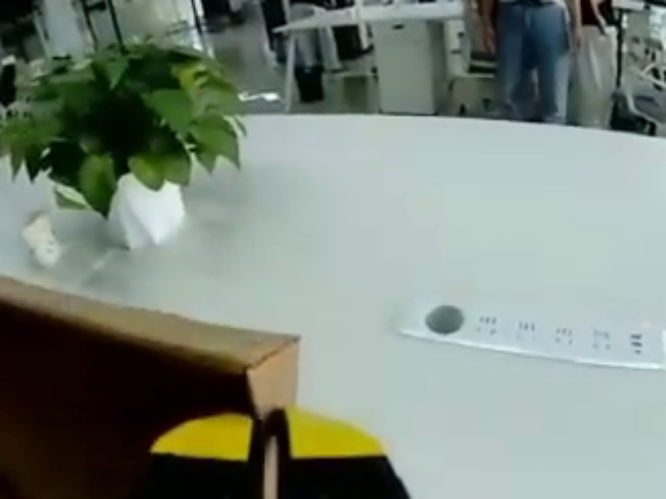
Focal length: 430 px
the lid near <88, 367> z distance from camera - 16.3 cm
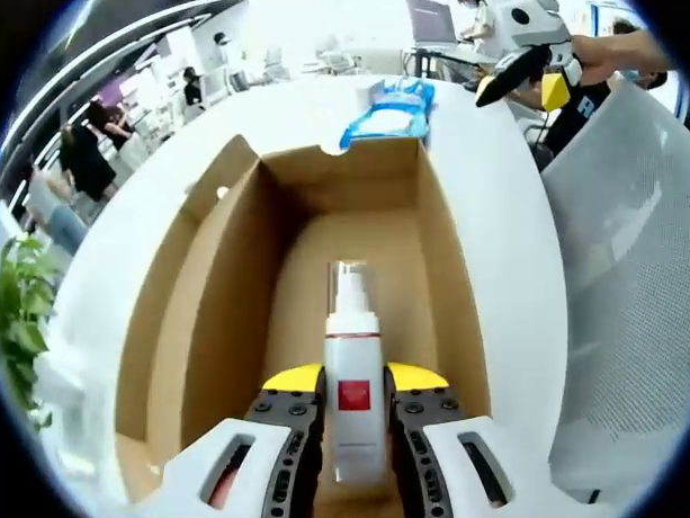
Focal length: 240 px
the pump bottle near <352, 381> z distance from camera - 9.8 cm
